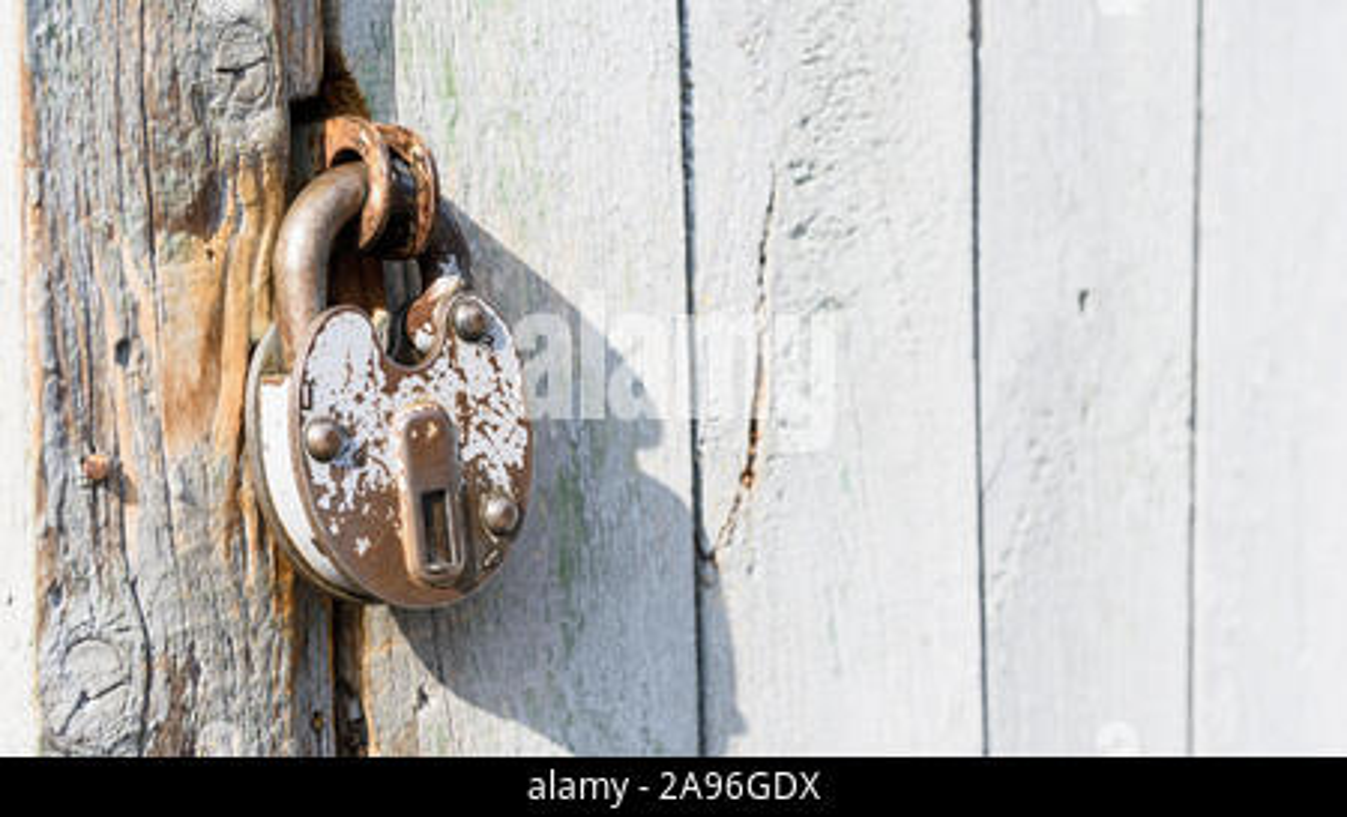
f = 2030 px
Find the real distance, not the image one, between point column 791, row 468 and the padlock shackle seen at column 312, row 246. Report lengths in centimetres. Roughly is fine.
roughly 19 centimeters
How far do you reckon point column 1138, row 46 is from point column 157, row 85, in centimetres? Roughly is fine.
roughly 36 centimeters
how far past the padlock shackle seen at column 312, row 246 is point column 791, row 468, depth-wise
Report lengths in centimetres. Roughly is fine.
roughly 12 centimeters
